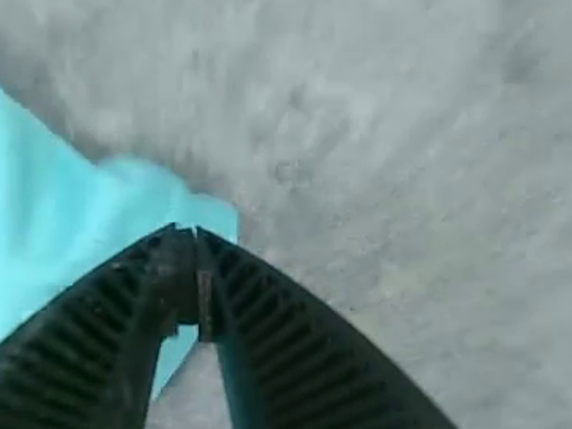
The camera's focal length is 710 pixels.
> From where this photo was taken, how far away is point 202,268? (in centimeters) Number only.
12.4
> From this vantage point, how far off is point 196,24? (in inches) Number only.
6.2
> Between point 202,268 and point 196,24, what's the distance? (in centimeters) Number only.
6.2
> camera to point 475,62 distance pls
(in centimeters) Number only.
18.1
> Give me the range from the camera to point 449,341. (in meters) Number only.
0.199
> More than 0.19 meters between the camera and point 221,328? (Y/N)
N.
